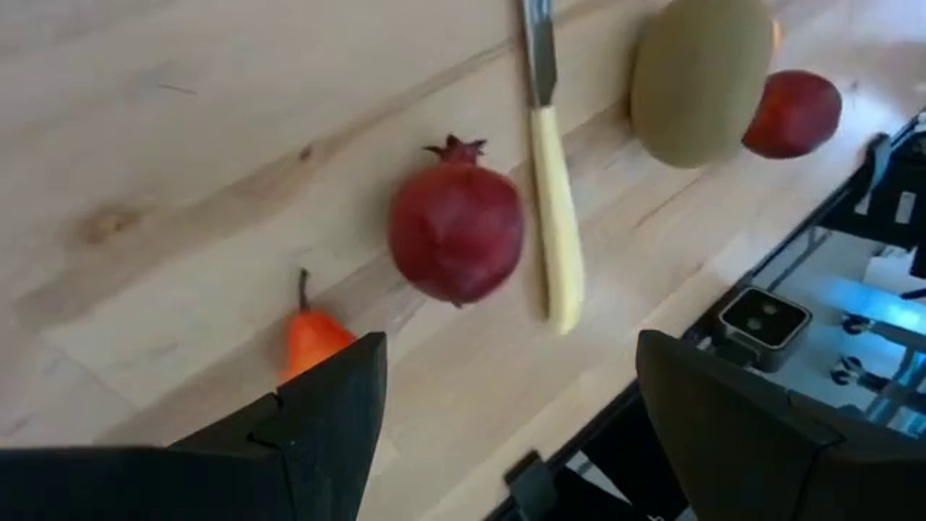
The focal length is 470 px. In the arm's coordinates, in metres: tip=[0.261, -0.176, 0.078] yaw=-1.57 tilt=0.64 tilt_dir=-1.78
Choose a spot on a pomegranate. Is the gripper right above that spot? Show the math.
Pomegranate: pixel (455, 212)
Going straight down, the gripper lands at: (406, 269)
Offset right in the picture ≈ 0.014 m
Offset up in the picture ≈ 0.018 m
Picture right, in the arm's axes = (cos(yaw), sin(yaw)) = (cos(-1.57), sin(-1.57)) = (0.001, -1.000)
Picture up, in the arm's axes = (-sin(yaw), cos(yaw)) = (1.000, 0.001)
Move = offset right * picture right + offset up * picture up = 0.014 * (0.001, -1.000) + 0.018 * (1.000, 0.001) = (0.018, -0.014) m
Goal = tip + move = (0.261, -0.176) + (0.018, -0.014) = (0.279, -0.190) m
Distance to move = sqrt(0.018^2 + (-0.014)^2) = 0.023 m
Lined up (within 0.02 m)? 0.023 >= 0.02, so no
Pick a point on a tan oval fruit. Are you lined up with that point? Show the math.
Tan oval fruit: pixel (709, 38)
Going straight down, the gripper lands at: (406, 269)
Offset right in the picture ≈ 0.135 m
Offset up in the picture ≈ 0.063 m
Picture right, in the arm's axes = (cos(yaw), sin(yaw)) = (cos(-1.57), sin(-1.57)) = (0.001, -1.000)
Picture up, in the arm's axes = (-sin(yaw), cos(yaw)) = (1.000, 0.001)
Move = offset right * picture right + offset up * picture up = 0.135 * (0.001, -1.000) + 0.063 * (1.000, 0.001) = (0.063, -0.135) m
Goal = tip + move = (0.261, -0.176) + (0.063, -0.135) = (0.324, -0.311) m
Distance to move = sqrt(0.063^2 + (-0.135)^2) = 0.149 m
Lined up (within 0.02 m)? 0.149 >= 0.02, so no
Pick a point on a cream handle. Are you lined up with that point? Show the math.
Cream handle: pixel (557, 209)
Going straight down, the gripper lands at: (406, 269)
Offset right in the picture ≈ 0.083 m
Offset up in the picture ≈ -0.003 m
Picture right, in the arm's axes = (cos(yaw), sin(yaw)) = (cos(-1.57), sin(-1.57)) = (0.001, -1.000)
Picture up, in the arm's axes = (-sin(yaw), cos(yaw)) = (1.000, 0.001)
Move = offset right * picture right + offset up * picture up = 0.083 * (0.001, -1.000) + (-0.003) * (1.000, 0.001) = (-0.003, -0.083) m
Goal = tip + move = (0.261, -0.176) + (-0.003, -0.083) = (0.258, -0.259) m
Distance to move = sqrt((-0.003)^2 + (-0.083)^2) = 0.083 m
Lined up (within 0.02 m)? 0.083 >= 0.02, so no
